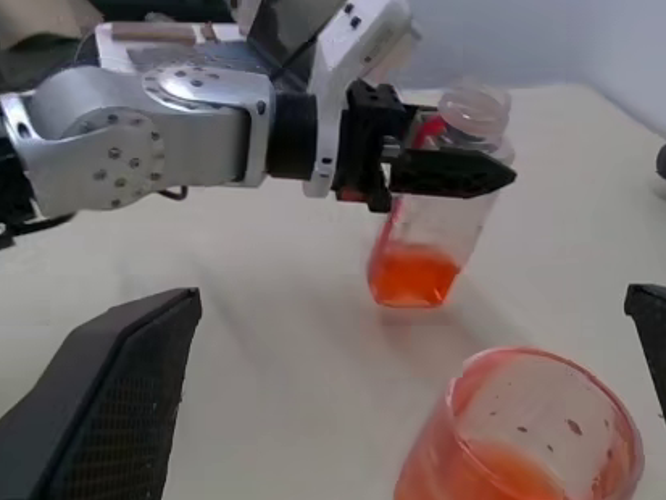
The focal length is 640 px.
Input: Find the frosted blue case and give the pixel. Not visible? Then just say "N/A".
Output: N/A
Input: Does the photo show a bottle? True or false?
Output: true
